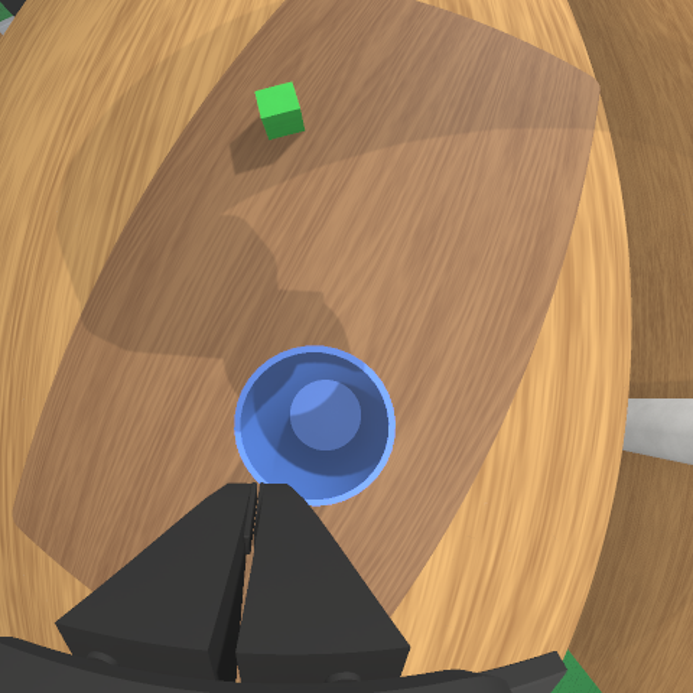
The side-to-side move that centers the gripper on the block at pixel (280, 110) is 0.3 cm right.
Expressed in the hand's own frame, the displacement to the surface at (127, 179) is 12.7 cm left, 13.9 cm up and 22.1 cm forward.
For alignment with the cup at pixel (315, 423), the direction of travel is right.
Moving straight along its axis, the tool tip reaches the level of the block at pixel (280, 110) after 18.2 cm.
